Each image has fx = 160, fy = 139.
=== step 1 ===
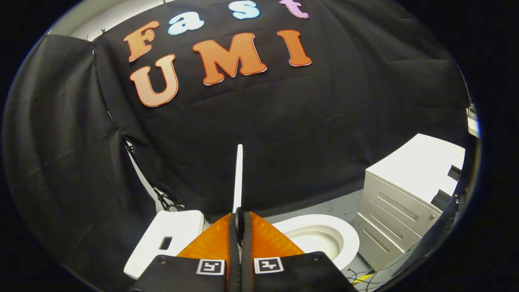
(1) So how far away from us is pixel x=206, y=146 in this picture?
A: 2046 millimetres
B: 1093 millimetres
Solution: B: 1093 millimetres
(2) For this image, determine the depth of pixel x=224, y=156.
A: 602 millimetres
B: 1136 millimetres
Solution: B: 1136 millimetres
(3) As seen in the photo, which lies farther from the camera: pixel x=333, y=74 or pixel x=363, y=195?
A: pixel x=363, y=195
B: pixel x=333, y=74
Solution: B: pixel x=333, y=74
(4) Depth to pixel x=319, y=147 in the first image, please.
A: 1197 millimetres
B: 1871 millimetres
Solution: A: 1197 millimetres
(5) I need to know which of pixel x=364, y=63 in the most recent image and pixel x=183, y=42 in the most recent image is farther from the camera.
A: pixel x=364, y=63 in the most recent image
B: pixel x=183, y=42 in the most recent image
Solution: A: pixel x=364, y=63 in the most recent image
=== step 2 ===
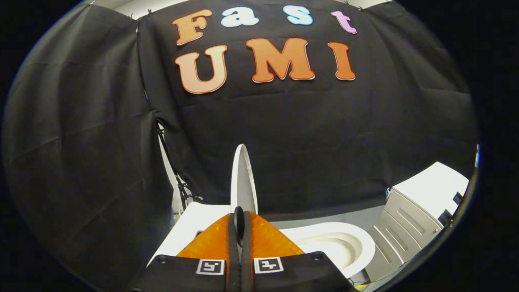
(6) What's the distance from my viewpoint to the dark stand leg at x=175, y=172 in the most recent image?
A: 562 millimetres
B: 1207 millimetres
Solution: B: 1207 millimetres
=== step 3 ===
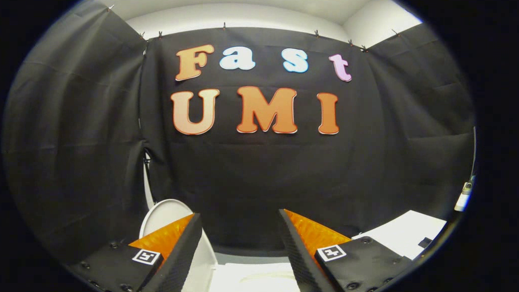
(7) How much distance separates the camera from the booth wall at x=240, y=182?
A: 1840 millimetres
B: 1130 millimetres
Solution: B: 1130 millimetres
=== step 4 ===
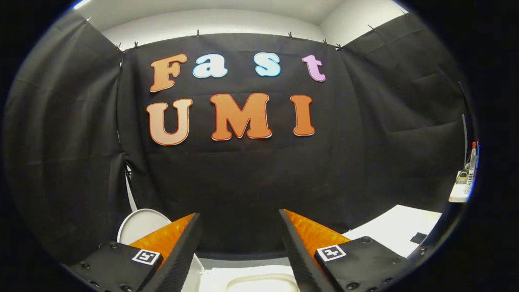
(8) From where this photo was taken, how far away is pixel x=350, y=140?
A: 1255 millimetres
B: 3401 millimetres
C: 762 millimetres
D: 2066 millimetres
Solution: A: 1255 millimetres
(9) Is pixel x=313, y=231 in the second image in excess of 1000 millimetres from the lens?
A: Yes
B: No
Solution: B: No
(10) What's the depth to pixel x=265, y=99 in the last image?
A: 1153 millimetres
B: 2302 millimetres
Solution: A: 1153 millimetres
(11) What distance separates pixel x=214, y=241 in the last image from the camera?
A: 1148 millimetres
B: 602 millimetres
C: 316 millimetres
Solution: A: 1148 millimetres
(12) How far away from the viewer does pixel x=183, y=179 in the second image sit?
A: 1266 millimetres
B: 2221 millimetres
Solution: A: 1266 millimetres
